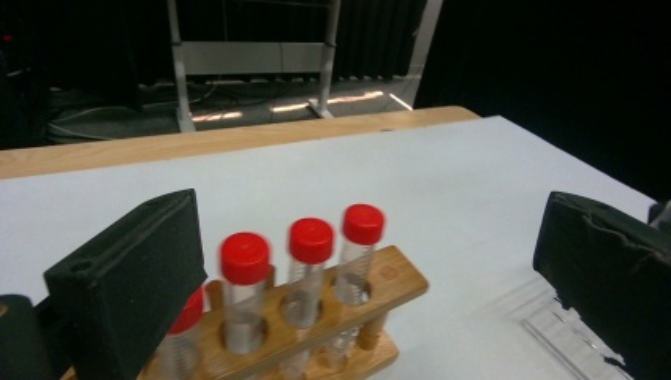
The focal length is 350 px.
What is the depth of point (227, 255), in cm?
13.3
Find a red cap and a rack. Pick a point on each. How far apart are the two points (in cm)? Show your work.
Red cap: pixel (310, 231), depth: about 15.0 cm
Rack: pixel (398, 282), depth: about 19.6 cm
Difference across the image: about 5.8 cm
Depth difference = 19.6 - 15.0 = 4.6 cm
Distance = sqrt(difference across the image^2 + depth difference^2) = sqrt(5.8^2 + 4.6^2) = 7.4 cm
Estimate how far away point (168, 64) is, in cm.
198.0
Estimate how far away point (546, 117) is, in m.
1.17
